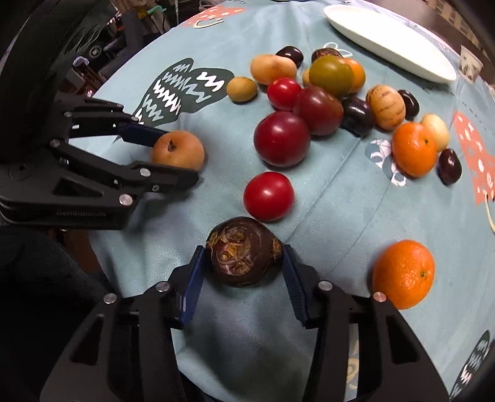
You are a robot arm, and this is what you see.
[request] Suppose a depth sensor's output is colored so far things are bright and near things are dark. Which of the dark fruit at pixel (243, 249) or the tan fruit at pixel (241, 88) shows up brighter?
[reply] the tan fruit
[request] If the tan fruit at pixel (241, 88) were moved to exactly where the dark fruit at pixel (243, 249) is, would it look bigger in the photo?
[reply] yes
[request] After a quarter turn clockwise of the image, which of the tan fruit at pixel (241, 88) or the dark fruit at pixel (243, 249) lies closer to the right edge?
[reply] the tan fruit
